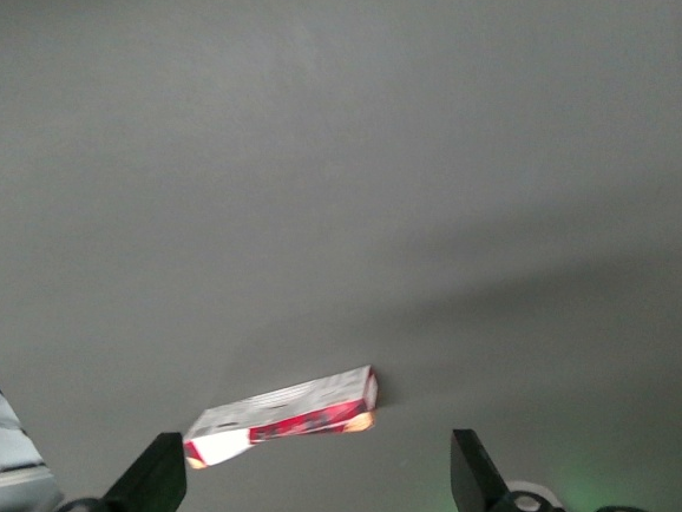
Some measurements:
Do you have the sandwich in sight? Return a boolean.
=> False
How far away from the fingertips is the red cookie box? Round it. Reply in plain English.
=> Straight-line range from the fingertips to the red cookie box: 38 cm.
